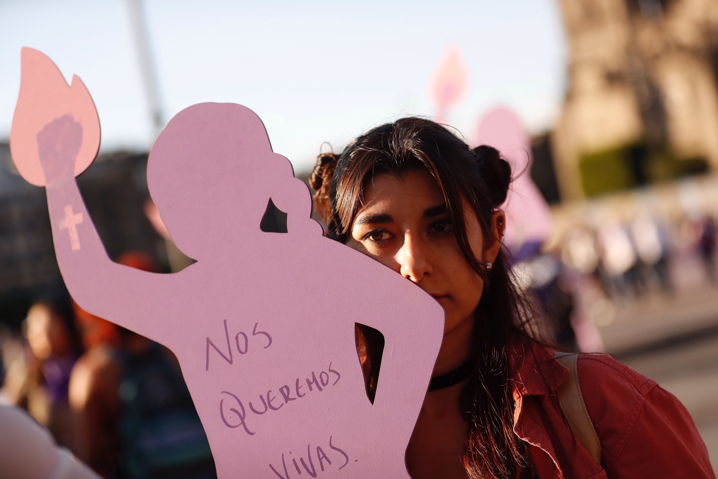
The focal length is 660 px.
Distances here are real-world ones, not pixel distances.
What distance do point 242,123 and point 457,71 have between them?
1.69 m

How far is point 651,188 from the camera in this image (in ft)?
72.9

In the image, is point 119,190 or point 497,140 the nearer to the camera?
point 497,140

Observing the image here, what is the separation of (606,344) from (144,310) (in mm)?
8659

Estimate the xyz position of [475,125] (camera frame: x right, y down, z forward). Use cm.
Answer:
(57, -56, 324)

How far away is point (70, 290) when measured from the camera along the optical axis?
1226 mm

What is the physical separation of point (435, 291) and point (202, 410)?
19.1 inches

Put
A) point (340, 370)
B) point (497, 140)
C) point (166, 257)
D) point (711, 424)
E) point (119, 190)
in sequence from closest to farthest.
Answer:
point (340, 370) < point (497, 140) < point (711, 424) < point (166, 257) < point (119, 190)

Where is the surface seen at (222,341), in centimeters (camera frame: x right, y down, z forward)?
(-25, 19, 120)

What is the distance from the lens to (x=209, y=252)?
3.97 feet

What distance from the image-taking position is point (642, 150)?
80.1ft

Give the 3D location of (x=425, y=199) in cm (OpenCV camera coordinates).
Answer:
(13, -8, 131)

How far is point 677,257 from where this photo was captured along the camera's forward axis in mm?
17984

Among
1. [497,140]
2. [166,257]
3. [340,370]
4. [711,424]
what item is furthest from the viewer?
[166,257]

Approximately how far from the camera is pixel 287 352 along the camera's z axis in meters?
1.19

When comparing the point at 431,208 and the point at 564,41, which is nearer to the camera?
the point at 431,208

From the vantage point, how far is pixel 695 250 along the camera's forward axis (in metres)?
15.3

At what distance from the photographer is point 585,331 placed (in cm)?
462

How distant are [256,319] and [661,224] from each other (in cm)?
1463

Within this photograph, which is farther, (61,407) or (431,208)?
(61,407)

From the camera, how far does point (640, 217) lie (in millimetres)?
18734

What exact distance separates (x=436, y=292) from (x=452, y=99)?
1659 mm

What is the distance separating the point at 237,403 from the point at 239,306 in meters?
0.17
